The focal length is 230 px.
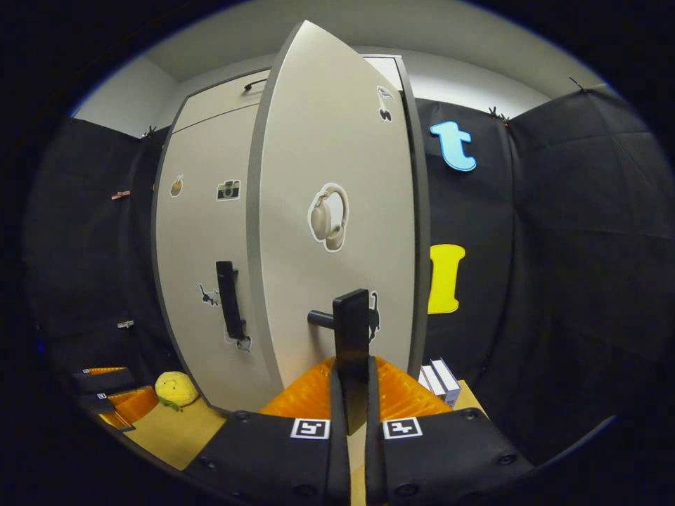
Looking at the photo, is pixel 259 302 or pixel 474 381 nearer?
pixel 259 302

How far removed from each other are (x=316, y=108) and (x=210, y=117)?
1.119 ft

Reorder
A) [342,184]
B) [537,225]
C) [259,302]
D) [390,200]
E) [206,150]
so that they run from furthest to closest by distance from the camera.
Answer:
[537,225]
[206,150]
[390,200]
[342,184]
[259,302]

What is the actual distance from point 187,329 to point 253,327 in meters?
0.17

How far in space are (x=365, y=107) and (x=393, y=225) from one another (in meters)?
0.16

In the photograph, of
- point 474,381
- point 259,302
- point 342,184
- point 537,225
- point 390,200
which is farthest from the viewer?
point 474,381

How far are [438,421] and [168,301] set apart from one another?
1.615 ft

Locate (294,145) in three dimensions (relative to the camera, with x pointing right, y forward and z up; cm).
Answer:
(-3.1, 13.8, 8.4)

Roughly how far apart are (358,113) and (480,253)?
0.79 m

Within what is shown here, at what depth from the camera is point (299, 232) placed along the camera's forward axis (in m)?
0.15

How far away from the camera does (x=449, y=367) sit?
31.34 inches

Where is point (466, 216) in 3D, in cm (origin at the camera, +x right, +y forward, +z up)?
(48.4, 73.8, 16.0)

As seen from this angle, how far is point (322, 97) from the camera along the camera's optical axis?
148mm

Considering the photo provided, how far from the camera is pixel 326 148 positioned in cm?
15.7

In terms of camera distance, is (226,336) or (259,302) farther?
(226,336)

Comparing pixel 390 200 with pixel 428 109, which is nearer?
pixel 390 200

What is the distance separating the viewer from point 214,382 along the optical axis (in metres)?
0.37

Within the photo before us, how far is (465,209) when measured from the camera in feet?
2.41

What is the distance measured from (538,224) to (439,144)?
520 millimetres

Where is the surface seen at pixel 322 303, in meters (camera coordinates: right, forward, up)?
(-0.011, 0.156, -0.041)

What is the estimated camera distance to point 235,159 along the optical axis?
0.32m

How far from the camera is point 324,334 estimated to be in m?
0.15

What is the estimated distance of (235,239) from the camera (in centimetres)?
32.6
